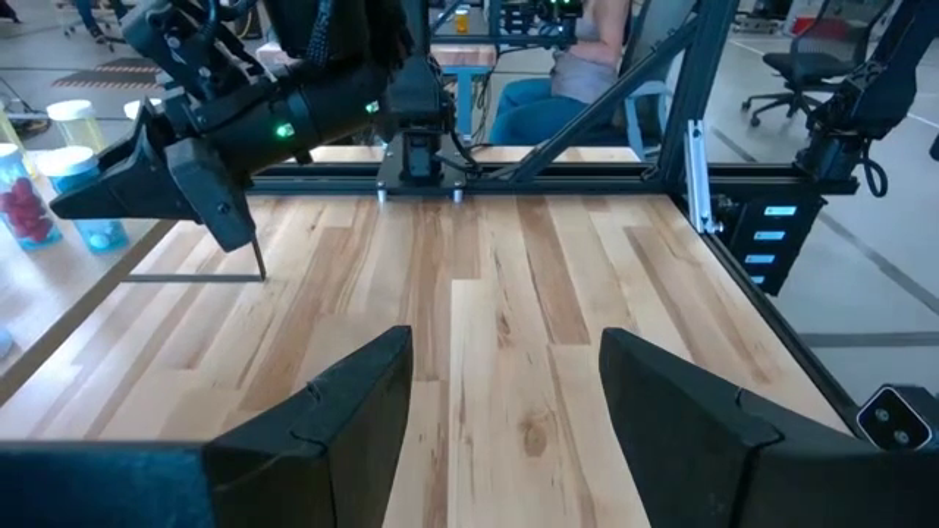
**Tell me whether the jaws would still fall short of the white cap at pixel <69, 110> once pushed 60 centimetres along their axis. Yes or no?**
no

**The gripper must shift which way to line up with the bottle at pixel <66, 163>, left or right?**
left

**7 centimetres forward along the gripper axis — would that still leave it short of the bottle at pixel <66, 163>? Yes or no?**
yes

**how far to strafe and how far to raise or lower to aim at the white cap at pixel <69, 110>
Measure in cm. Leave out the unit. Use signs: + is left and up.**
(+30.5, +4.6)

